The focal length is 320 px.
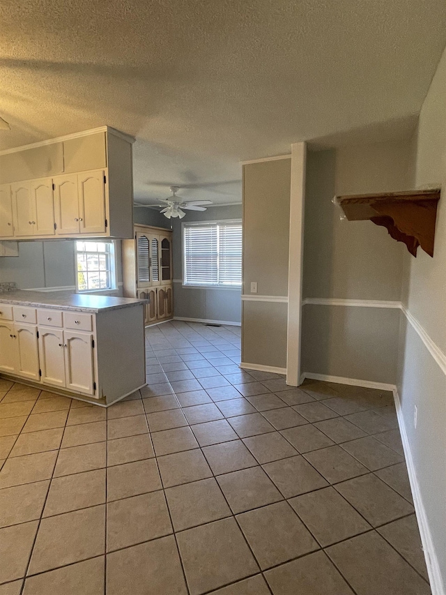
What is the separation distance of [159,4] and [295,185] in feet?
6.70

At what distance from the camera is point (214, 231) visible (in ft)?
21.4

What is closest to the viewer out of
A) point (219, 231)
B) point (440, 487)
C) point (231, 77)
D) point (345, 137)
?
point (440, 487)

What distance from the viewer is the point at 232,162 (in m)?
3.77

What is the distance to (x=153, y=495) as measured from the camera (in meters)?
1.81

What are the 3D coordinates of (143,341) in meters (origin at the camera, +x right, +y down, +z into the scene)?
(-0.84, 0.47, 3.36)

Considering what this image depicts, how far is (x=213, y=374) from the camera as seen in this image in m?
3.76

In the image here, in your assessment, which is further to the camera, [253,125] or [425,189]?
[253,125]

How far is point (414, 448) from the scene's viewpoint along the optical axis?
192 centimetres

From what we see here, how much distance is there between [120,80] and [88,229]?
1.39m

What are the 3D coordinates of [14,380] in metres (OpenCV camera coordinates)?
(-2.30, 0.91, 3.47)

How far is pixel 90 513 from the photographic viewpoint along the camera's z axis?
1681mm

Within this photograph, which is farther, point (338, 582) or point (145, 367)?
point (145, 367)

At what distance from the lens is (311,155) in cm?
335

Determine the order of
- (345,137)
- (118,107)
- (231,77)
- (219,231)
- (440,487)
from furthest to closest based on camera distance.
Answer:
(219,231) > (345,137) > (118,107) > (231,77) > (440,487)

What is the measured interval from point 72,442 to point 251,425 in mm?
1369

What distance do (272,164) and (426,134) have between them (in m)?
1.64

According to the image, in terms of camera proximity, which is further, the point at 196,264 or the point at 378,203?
the point at 196,264

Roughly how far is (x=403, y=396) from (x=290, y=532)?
1.56 meters

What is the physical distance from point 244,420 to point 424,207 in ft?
6.61

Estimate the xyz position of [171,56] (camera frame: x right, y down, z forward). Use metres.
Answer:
(-0.29, -1.37, 1.80)

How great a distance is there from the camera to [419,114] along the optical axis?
2.45 metres

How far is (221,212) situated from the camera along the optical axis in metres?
6.38
